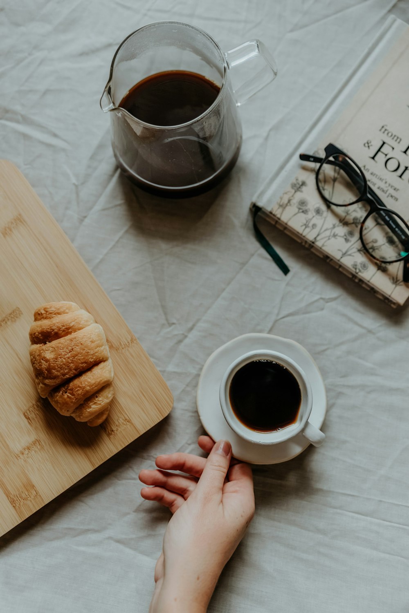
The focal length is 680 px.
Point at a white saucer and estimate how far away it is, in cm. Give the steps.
Position in the image: (213, 402)
Edge pixels: (238, 337), (275, 463)
Size in the image = √((275 − 238)² + (463 − 337)²) = 131 px
True size ≈ 12.8 cm
Distance = focal length × true size ÷ size in the image = 680 × 12.8 ÷ 131 = 66.4 cm
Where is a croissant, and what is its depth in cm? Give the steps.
Position in the image: (72, 362)
Edge pixels: (51, 302), (94, 425)
Size in the image = √((94 − 51)² + (425 − 302)²) = 130 px
True size ≈ 11.9 cm
Distance = focal length × true size ÷ size in the image = 680 × 11.9 ÷ 130 = 62.2 cm
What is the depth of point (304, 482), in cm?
67.4
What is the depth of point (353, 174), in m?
0.676
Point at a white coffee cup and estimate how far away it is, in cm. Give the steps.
Position in the image: (285, 430)
Edge pixels: (228, 366), (320, 444)
Size in the image = √((320 − 228)² + (444 − 366)²) = 121 px
True size ≈ 11.2 cm
Distance = focal length × true size ÷ size in the image = 680 × 11.2 ÷ 121 = 62.9 cm
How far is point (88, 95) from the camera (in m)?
0.700
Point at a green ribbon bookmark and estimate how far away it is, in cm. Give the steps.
Position in the image: (266, 242)
Edge pixels: (252, 203), (284, 274)
Size in the image = √((284 − 252)² + (274 − 203)²) = 78 px
True size ≈ 7.9 cm
Distance = focal length × true size ÷ size in the image = 680 × 7.9 ÷ 78 = 68.9 cm
